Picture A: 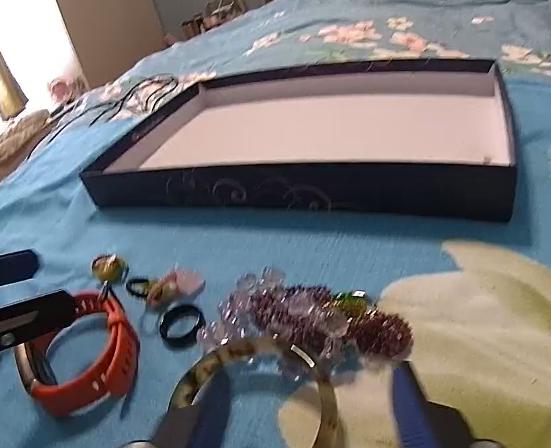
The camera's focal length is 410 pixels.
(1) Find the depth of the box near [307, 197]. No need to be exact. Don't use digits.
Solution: twenty-two centimetres
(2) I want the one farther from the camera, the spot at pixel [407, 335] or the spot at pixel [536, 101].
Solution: the spot at pixel [536, 101]
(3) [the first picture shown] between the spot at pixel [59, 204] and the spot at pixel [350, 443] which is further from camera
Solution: the spot at pixel [59, 204]
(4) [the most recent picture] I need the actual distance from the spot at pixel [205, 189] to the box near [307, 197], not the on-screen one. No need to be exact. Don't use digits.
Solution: seven centimetres
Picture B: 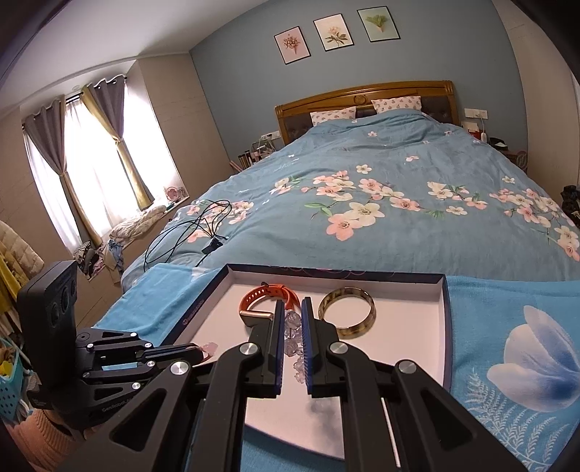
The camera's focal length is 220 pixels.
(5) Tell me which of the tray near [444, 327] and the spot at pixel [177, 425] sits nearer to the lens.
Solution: the spot at pixel [177, 425]
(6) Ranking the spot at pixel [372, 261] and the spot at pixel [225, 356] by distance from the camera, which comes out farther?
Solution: the spot at pixel [372, 261]
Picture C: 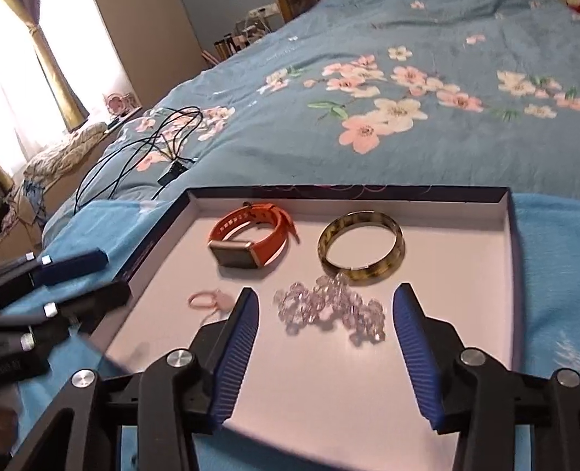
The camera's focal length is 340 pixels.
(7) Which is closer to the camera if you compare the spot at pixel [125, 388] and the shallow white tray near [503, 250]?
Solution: the spot at pixel [125, 388]
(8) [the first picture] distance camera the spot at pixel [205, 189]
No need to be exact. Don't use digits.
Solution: twenty-four centimetres
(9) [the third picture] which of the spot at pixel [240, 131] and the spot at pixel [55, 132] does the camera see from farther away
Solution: the spot at pixel [55, 132]
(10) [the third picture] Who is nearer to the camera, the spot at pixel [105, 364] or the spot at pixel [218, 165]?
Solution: the spot at pixel [105, 364]
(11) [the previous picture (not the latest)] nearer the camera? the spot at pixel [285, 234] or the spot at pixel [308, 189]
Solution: the spot at pixel [285, 234]
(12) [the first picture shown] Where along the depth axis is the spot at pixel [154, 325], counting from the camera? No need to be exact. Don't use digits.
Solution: eighteen centimetres
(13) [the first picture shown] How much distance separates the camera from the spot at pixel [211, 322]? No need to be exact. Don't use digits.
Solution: seventeen centimetres
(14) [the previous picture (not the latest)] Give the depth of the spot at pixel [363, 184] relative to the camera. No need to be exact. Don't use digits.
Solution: sixty-seven centimetres
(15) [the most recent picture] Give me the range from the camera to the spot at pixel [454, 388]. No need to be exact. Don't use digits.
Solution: seven centimetres
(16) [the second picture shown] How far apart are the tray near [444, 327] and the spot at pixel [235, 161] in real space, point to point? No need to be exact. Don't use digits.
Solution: three hundred centimetres
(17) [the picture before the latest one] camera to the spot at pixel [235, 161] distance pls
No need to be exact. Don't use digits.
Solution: two hundred seventy-three centimetres
